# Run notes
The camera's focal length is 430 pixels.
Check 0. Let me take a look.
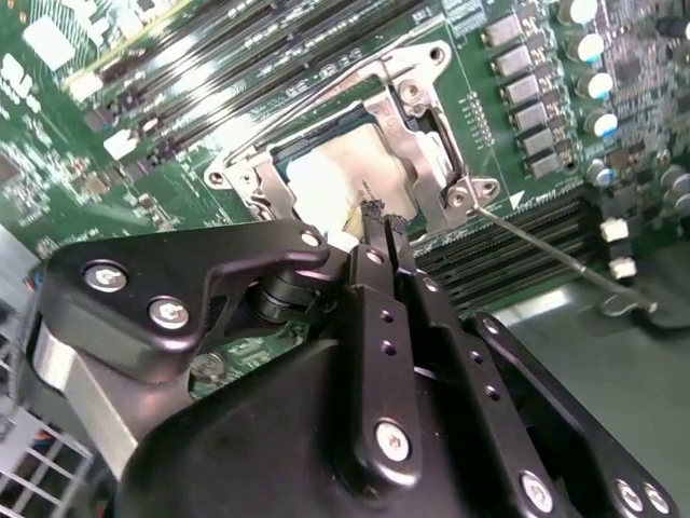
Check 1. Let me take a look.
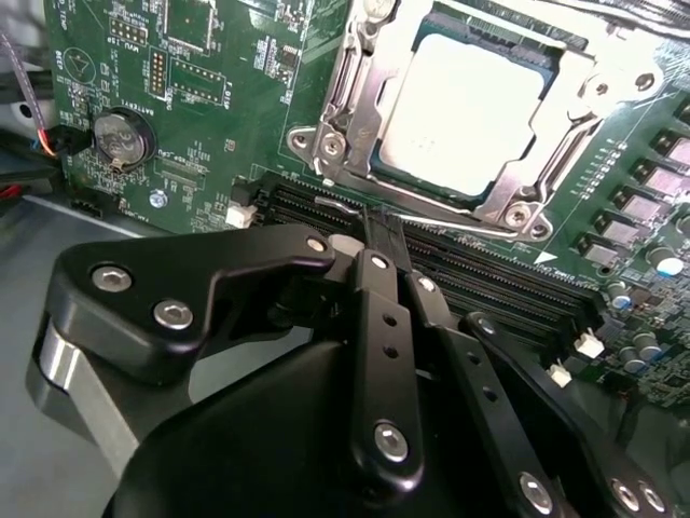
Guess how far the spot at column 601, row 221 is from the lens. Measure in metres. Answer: 0.150 meters
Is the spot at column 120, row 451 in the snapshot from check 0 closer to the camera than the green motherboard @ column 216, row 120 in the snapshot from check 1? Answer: yes
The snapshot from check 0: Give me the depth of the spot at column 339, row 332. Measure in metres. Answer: 0.096 meters
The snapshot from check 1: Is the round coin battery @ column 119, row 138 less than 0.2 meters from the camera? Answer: yes
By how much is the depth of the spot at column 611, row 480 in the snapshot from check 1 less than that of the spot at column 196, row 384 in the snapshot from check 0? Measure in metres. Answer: 0.156 meters
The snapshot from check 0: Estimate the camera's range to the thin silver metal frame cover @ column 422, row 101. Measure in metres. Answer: 0.148 meters
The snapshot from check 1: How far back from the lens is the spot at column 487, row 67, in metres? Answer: 0.123 meters
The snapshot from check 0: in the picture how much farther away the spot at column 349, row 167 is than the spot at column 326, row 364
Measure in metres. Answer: 0.076 meters
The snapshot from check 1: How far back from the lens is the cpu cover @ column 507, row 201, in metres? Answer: 0.147 meters
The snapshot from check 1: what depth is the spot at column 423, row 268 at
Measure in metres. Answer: 0.174 meters
